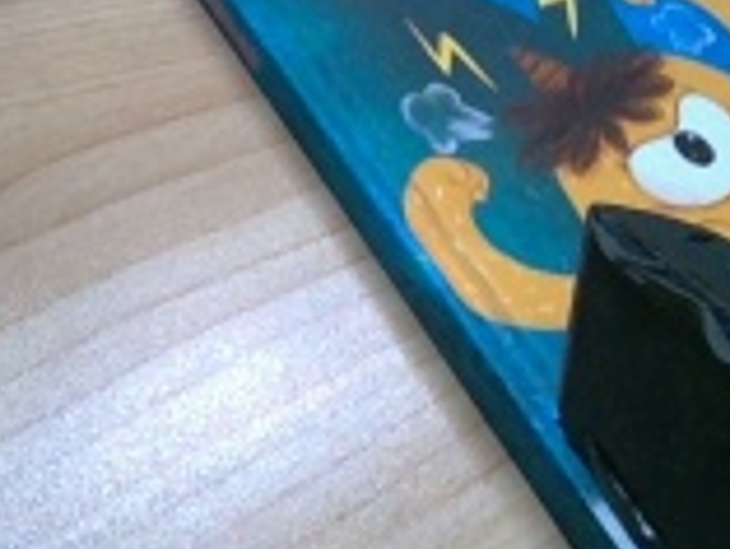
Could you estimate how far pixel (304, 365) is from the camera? 15.4 cm
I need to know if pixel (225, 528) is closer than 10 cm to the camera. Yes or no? no
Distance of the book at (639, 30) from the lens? 22.4 cm
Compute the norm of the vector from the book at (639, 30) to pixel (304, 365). 11.5 cm
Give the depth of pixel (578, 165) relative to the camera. 19.1 cm
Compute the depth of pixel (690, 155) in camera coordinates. 20.4 cm
